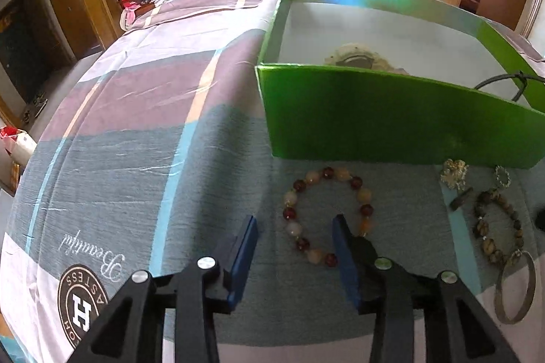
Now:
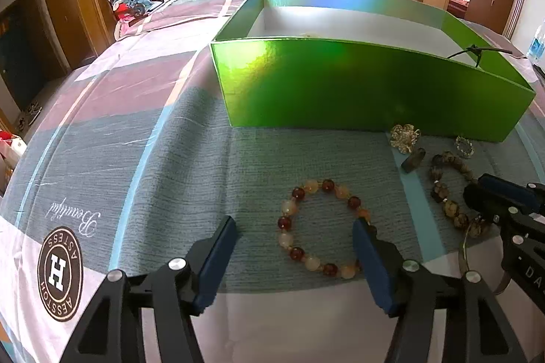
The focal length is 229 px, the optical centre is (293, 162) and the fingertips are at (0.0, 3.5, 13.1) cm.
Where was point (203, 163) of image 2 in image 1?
[243, 203]
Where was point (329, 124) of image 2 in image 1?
[381, 157]
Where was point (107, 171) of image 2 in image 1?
[126, 204]
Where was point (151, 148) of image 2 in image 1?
[177, 179]
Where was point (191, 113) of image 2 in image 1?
[224, 140]
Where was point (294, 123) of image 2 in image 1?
[343, 154]
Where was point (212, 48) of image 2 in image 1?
[259, 73]
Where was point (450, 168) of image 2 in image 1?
[493, 205]
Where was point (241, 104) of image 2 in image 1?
[288, 135]
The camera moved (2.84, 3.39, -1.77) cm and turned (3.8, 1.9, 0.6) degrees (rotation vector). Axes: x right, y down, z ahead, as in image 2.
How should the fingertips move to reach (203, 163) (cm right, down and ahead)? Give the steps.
Match in image 1: (243, 203)
Lens distortion: small
Without the rotation = (243, 203) rotated by (-3.8, -1.9, -0.6) degrees = (235, 220)
Disparity in y = 220 - 163 = 57 px
Pixels from centre = 220 - 162 = 58 px
Depth = (focal length * move down - pixels from centre * move ahead) / disparity = (229 * 3.39 - 58 * (-1.77)) / 57 = (776.31 - (-102.66)) / 57 = 878.97 / 57 = 15.4 cm
Right of the camera: about -6.4 cm
Down from the camera: about 0.0 cm
Offset = (right, down, depth) - fingertips = (-6.4, 0.0, 15.4) - (0.0, 3.5, 13.1) = (-6.4, -3.5, 2.3) cm
If I closed now, would that point be between the fingertips? no
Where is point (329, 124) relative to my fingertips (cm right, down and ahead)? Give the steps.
Match in image 1: (381, 157)
Lens distortion: small
Without the rotation = (381, 157) rotated by (-3.8, -1.9, -0.6) degrees = (372, 171)
Disparity in y = 171 - 124 = 47 px
Pixels from centre = 171 - 162 = 9 px
Depth = (focal length * move down - pixels from centre * move ahead) / disparity = (229 * 3.39 - 9 * (-1.77)) / 47 = (776.31 - (-15.93)) / 47 = 792.24 / 47 = 16.9 cm
Right of the camera = (x - centre x) * depth / focal length = (329 - 293) * 16.9 / 229 = 2.7 cm
Down from the camera = (y - centre y) * depth / focal length = (124 - 162) * 16.9 / 229 = -2.8 cm
Offset = (right, down, depth) - fingertips = (2.7, -2.8, 16.9) - (0.0, 3.5, 13.1) = (2.7, -6.3, 3.8) cm
If I closed now, would that point be between the fingertips? no
